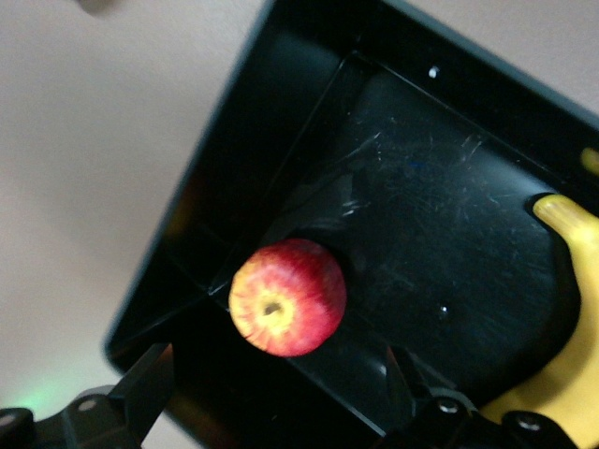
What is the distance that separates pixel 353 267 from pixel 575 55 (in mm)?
178

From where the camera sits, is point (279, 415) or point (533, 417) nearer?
point (533, 417)

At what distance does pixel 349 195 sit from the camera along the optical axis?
25.1 cm

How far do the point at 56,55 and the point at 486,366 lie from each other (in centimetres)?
41.8

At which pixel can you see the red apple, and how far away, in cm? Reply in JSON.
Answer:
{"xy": [287, 296], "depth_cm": 20.8}

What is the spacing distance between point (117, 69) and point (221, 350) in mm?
238

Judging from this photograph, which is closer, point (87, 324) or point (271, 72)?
point (271, 72)

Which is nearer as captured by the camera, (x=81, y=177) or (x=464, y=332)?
(x=464, y=332)

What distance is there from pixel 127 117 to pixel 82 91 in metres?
0.051

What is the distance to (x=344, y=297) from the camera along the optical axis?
0.763 ft

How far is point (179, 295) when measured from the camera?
0.855ft

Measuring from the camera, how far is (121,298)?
34.5 cm

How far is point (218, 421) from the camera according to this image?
0.740 ft

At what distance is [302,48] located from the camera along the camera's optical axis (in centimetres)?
18.4

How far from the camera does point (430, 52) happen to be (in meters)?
0.152

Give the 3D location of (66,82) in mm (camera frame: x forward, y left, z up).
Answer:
(311, 204, 126)

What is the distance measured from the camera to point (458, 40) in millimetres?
124

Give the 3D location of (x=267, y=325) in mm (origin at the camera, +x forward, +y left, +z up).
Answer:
(215, 21, -58)
